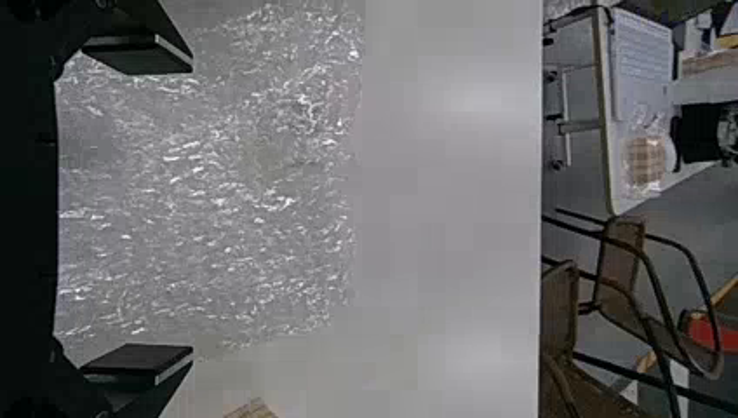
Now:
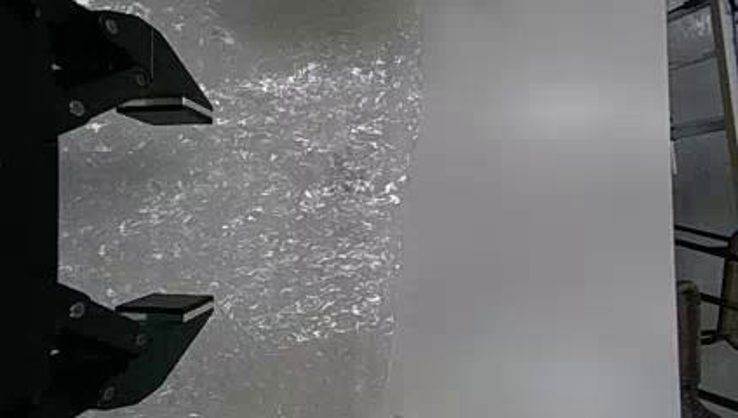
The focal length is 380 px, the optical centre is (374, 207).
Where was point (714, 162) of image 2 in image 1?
[595, 157]
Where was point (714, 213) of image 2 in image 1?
[594, 201]
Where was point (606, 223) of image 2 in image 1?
[478, 211]
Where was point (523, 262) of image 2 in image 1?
[395, 248]
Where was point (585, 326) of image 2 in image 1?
[456, 306]
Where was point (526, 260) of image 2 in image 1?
[399, 246]
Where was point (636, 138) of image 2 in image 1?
[507, 132]
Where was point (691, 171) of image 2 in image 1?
[578, 164]
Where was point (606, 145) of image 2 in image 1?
[479, 137]
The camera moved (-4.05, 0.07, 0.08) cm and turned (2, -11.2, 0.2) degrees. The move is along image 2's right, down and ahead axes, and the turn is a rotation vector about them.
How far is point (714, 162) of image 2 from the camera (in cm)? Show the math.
In image 1: (595, 157)
Lens distortion: small
Corrected for the turn = (595, 157) rotated by (-2, 11.2, -0.2) degrees = (707, 163)
Disparity in x = 707 - 714 = -7 px, too small to triangulate
Depth ≈ 207.1 cm
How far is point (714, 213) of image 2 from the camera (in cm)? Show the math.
In image 1: (594, 201)
Lens distortion: small
Corrected for the turn = (594, 201) rotated by (-2, 11.2, -0.2) degrees = (707, 213)
Disparity in x = 707 - 714 = -7 px, too small to triangulate
Depth ≈ 206.9 cm
